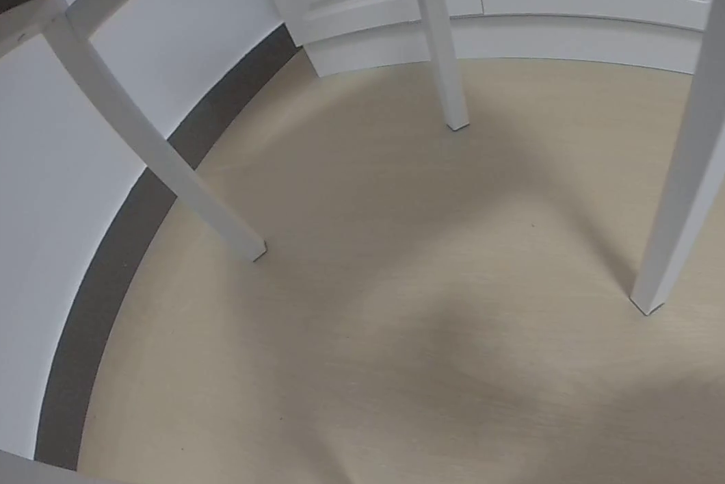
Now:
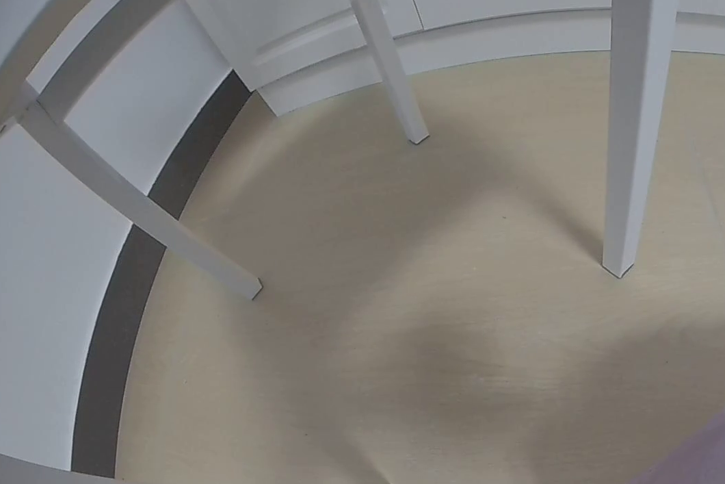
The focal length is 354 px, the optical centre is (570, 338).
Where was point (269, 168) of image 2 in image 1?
[300, 129]
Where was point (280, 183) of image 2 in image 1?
[308, 146]
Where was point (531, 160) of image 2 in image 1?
[572, 170]
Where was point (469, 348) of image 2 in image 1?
[470, 363]
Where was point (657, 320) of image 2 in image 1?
[679, 369]
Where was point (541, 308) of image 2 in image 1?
[556, 333]
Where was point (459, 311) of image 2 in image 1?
[467, 320]
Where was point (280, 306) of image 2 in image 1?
[281, 275]
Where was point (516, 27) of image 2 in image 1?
[580, 29]
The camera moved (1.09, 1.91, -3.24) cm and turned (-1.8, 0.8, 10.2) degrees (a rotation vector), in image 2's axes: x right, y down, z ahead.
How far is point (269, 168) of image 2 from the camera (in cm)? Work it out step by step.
Match in image 1: (300, 129)
Lens distortion: too large to triangulate
Depth ≈ 49.0 cm
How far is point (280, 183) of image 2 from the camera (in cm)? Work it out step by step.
Match in image 1: (308, 146)
Lens distortion: too large to triangulate
Depth ≈ 47.0 cm
